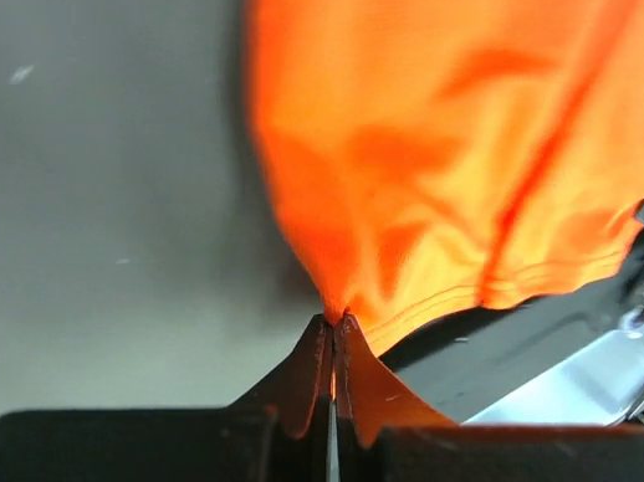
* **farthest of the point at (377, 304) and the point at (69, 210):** point at (377, 304)
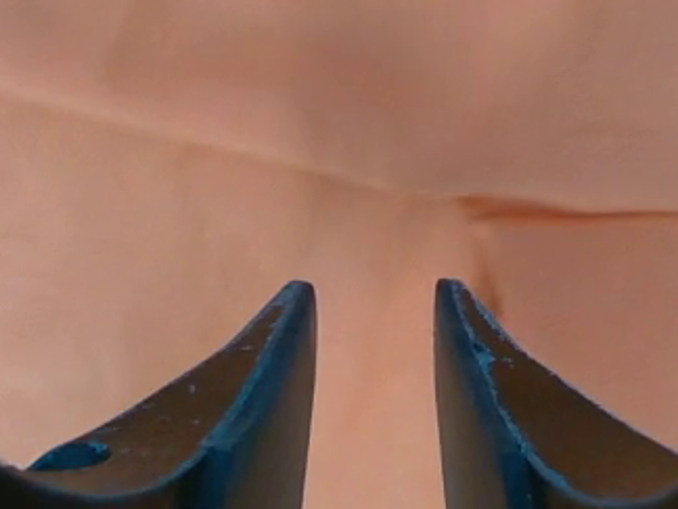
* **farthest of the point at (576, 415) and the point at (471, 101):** point at (471, 101)
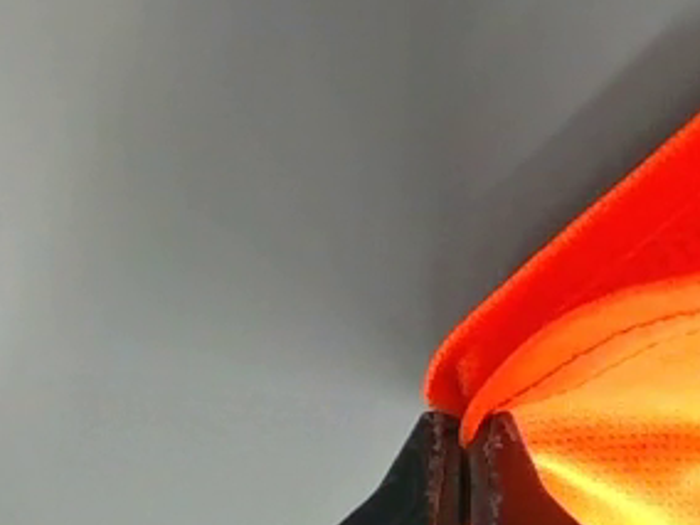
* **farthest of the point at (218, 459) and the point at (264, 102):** point at (218, 459)
